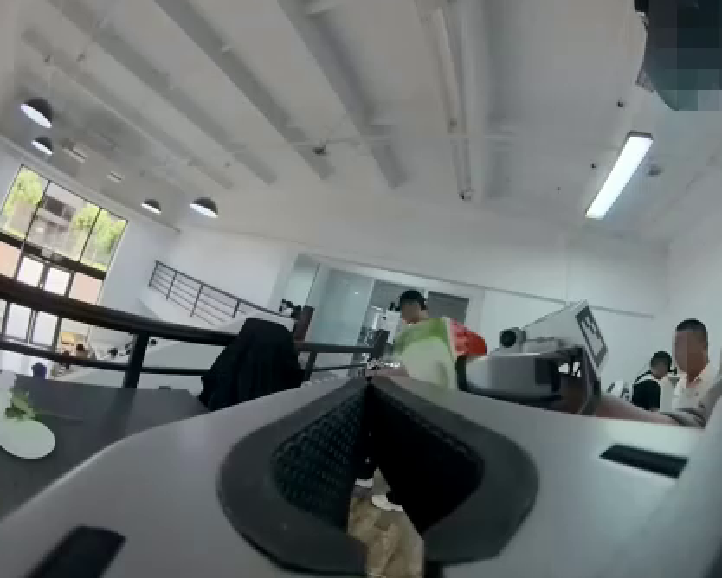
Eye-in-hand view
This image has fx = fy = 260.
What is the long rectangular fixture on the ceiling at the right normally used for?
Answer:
Lighting the room
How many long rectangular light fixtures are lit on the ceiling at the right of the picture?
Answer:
One
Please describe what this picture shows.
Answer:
The picture shows a tilted view from a gripper inside a bright white interior with ceiling beams, dark railings, large windows, a dark garment and several people in the background.
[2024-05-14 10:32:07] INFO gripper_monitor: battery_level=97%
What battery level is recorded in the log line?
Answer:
97%
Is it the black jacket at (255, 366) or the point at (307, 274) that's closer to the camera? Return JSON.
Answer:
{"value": "black jacket at (255, 366)"}
